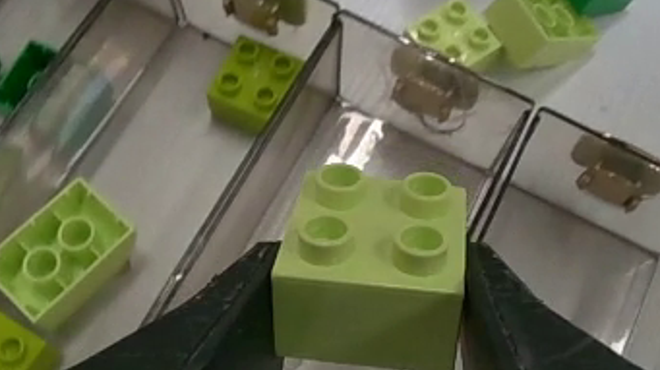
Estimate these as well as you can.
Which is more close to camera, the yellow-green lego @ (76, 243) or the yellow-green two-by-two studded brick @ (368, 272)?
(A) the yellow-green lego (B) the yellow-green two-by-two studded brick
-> (B)
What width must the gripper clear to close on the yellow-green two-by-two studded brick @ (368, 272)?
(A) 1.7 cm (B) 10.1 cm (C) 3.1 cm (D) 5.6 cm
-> (C)
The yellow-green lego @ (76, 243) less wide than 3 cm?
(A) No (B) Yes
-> (A)
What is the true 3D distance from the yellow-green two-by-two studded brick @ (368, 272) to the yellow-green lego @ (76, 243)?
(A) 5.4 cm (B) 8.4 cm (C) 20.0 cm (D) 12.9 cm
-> (C)
